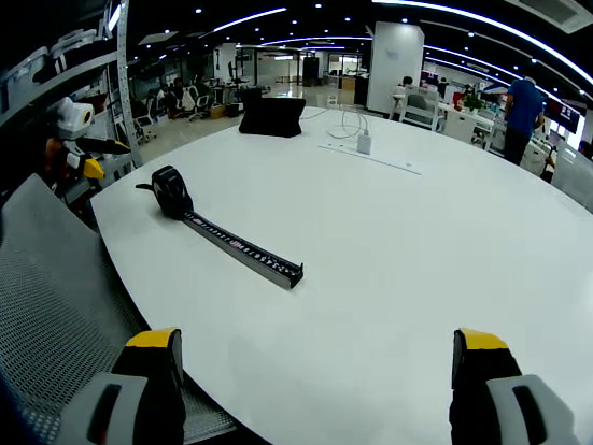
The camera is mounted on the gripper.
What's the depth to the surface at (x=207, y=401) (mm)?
153 mm

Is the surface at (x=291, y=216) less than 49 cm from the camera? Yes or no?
Yes

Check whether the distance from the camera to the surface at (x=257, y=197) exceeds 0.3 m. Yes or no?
Yes

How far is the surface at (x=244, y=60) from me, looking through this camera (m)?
4.853 m

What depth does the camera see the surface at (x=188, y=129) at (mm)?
3764 mm

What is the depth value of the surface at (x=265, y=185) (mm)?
451 mm

